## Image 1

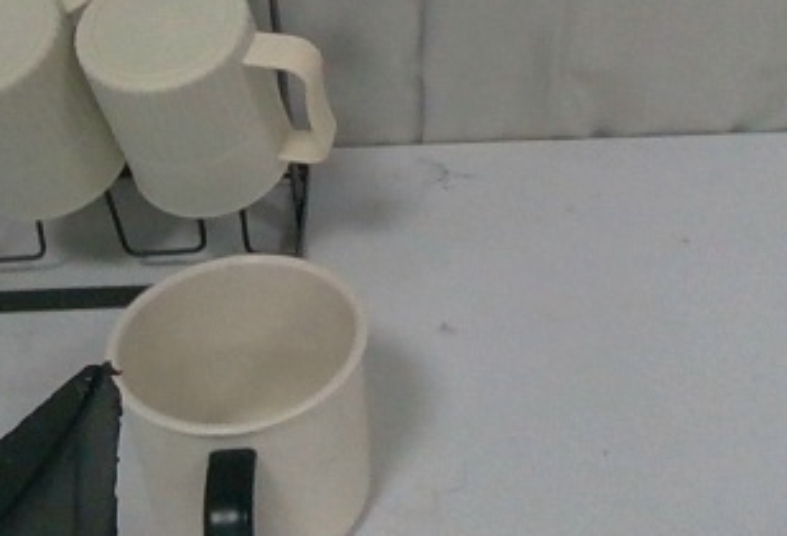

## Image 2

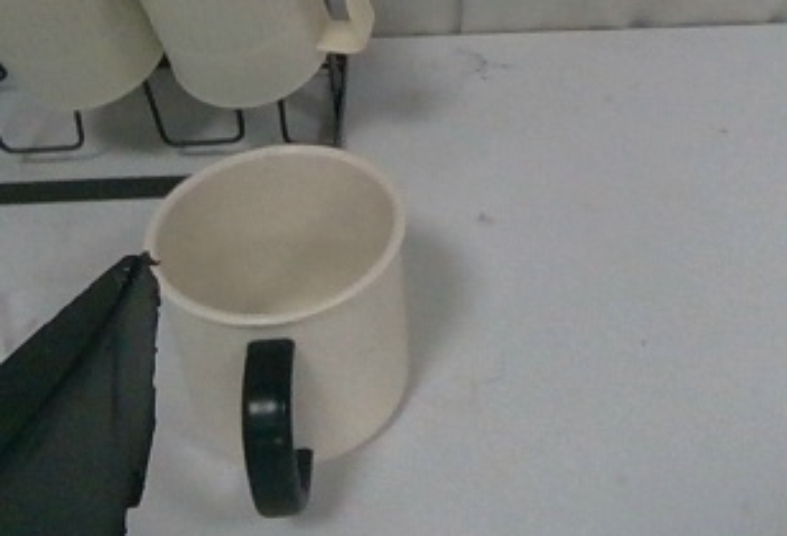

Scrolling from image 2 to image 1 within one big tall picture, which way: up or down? up
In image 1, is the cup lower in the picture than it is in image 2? yes
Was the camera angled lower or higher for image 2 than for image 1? lower
